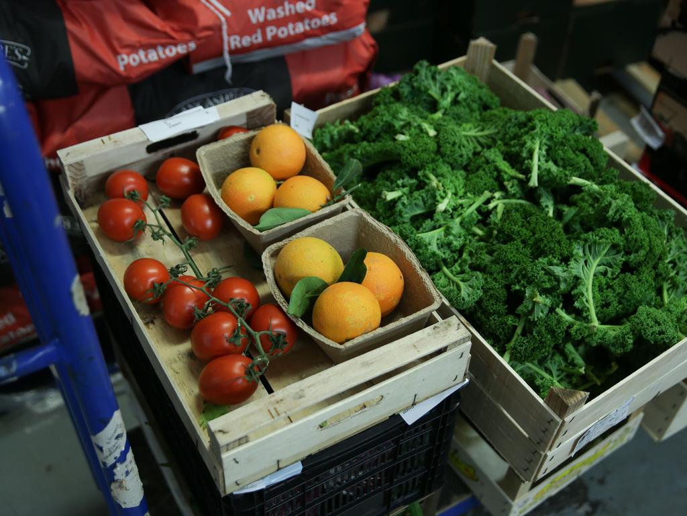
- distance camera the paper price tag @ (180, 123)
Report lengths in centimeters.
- 132.2 cm
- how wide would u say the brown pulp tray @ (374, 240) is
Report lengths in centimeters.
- 15.0 cm
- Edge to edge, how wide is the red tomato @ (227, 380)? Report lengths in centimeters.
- 5.1 cm
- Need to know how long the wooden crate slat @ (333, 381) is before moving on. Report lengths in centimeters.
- 27.3 cm
